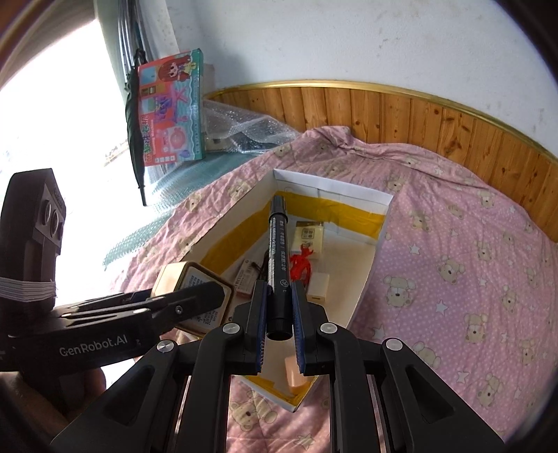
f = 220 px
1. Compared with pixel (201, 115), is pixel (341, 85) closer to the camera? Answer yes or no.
Yes
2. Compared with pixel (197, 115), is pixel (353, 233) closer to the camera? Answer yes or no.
Yes
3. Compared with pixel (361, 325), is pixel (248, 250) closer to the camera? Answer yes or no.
No
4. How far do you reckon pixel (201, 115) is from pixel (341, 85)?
Around 54.4 centimeters
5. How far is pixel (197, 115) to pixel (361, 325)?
Around 86.6 centimeters
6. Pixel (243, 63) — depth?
Around 66.3 centimeters
